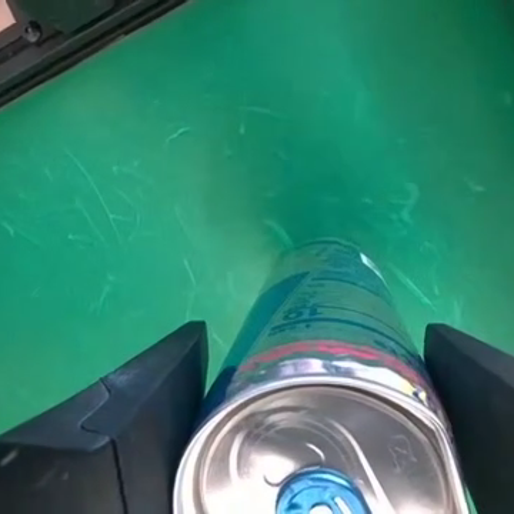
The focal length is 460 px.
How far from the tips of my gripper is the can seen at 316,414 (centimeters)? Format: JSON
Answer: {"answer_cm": 3.4}
